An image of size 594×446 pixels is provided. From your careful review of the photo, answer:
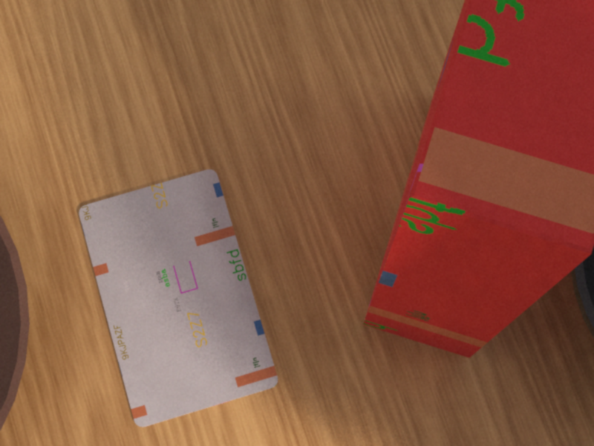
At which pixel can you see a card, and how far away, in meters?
(177,298), 0.432 meters

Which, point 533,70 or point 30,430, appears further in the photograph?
point 30,430

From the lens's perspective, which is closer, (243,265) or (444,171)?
(444,171)

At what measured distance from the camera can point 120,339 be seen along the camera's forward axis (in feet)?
1.407

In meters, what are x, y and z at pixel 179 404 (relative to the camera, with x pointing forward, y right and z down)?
(0.423, -0.043, 0.065)

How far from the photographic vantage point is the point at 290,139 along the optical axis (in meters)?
0.448

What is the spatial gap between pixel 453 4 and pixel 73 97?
0.153 metres

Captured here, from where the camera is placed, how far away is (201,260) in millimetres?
436

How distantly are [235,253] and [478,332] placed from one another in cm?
10.5

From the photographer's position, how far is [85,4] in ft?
1.511

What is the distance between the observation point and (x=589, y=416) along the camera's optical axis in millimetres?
423

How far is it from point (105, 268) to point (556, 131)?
0.734 feet

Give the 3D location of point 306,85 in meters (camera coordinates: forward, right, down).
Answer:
(0.453, 0.004, -0.053)

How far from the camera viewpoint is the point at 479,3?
0.861 ft

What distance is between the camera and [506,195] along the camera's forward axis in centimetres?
25.2

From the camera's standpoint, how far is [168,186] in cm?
44.2

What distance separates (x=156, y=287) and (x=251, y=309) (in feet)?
0.119
